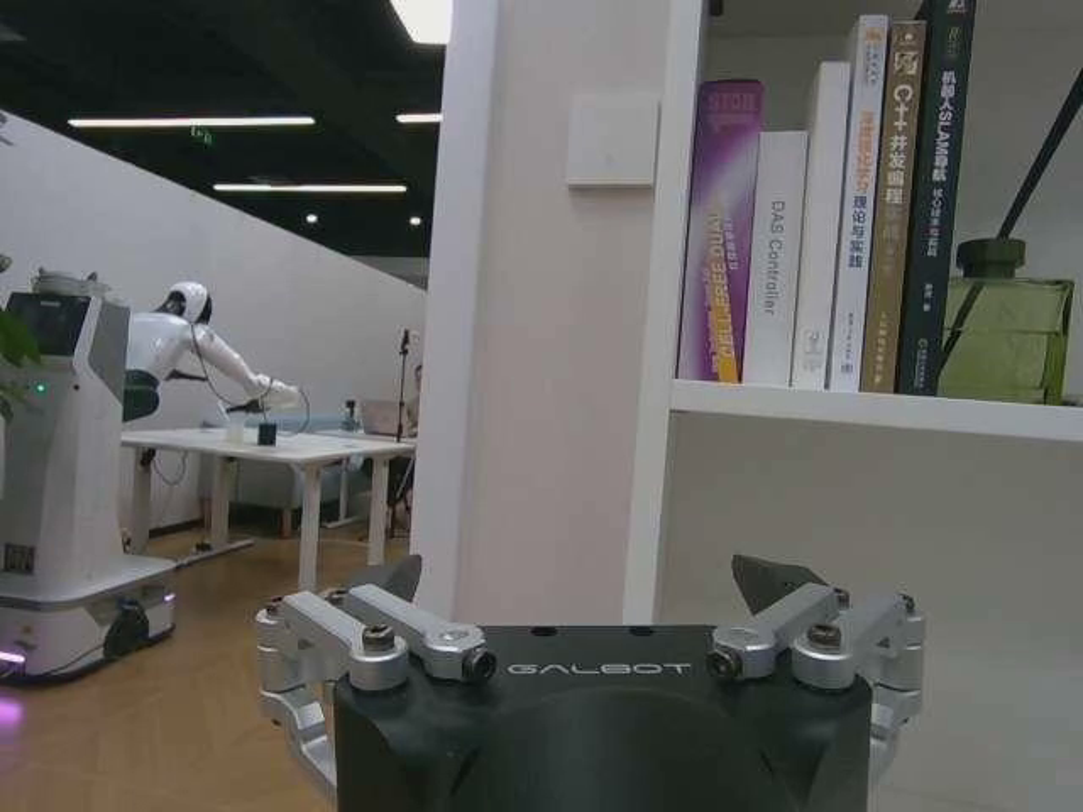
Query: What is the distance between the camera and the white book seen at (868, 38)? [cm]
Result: 40.7 cm
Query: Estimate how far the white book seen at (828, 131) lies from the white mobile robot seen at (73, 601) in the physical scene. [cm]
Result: 246.4 cm
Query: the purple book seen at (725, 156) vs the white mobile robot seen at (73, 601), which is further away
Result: the white mobile robot
